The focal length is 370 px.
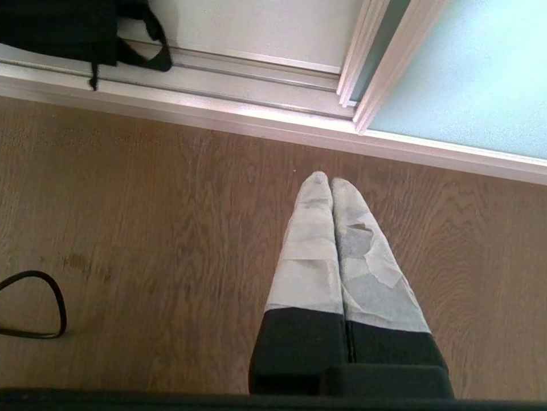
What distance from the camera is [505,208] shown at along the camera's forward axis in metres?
0.573

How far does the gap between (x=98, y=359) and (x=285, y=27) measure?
554mm

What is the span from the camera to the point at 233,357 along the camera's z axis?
1.773 feet

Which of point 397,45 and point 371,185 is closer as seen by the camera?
point 397,45

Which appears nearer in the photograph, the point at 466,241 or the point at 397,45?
the point at 397,45

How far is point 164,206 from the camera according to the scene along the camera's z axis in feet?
1.866

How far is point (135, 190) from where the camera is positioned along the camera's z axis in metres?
0.571

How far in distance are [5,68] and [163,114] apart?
0.221 m

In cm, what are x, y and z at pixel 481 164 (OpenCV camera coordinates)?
(32.2, -6.3, 54.6)

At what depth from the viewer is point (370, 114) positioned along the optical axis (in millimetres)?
455

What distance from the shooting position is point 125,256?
55.9 centimetres

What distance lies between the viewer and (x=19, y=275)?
0.553 metres

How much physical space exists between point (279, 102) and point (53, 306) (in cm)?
44.3

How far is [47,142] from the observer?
58.1 centimetres

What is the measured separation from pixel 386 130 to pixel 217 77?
0.250 meters

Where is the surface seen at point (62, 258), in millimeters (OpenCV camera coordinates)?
(-313, 79, 558)

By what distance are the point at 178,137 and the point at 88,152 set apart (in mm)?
139

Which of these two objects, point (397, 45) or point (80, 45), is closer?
point (397, 45)

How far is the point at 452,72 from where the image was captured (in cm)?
33.8

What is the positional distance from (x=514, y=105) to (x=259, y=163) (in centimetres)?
34.8

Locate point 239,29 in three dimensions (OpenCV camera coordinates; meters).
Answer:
(-0.049, -0.255, 0.534)
